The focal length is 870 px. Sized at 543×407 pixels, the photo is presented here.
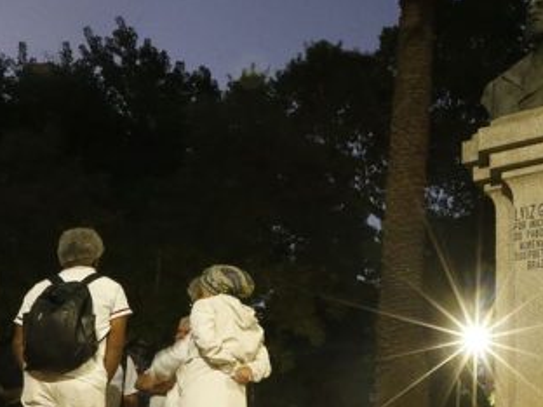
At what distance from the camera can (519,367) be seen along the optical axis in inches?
252

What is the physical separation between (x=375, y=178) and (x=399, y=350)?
13435mm

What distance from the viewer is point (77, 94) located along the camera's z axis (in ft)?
75.6

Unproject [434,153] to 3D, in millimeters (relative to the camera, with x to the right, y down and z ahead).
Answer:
(4518, -1364, 23638)

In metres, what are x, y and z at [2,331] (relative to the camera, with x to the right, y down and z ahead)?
(-5.03, 2.44, 17.36)

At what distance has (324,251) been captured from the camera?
2207 centimetres

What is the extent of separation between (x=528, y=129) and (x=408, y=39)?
740cm

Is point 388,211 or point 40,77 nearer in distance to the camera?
point 388,211

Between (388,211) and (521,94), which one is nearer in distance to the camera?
(521,94)

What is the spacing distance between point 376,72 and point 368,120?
1403 millimetres

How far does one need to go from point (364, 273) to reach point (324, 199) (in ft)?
8.86

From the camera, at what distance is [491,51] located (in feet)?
70.8

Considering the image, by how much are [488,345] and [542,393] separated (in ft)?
3.38

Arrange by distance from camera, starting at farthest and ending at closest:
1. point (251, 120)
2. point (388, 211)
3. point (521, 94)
1. point (251, 120)
2. point (388, 211)
3. point (521, 94)

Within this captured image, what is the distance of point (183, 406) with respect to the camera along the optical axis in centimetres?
558

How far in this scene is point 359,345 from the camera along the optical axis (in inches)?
984

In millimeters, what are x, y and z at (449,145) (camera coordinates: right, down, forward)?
(4855, -1574, 23156)

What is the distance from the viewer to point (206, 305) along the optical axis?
5.74m

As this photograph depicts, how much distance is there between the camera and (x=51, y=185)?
1689cm

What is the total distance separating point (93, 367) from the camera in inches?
214

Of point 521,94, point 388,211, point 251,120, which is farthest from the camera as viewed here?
point 251,120

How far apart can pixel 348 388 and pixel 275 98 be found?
8.82 metres
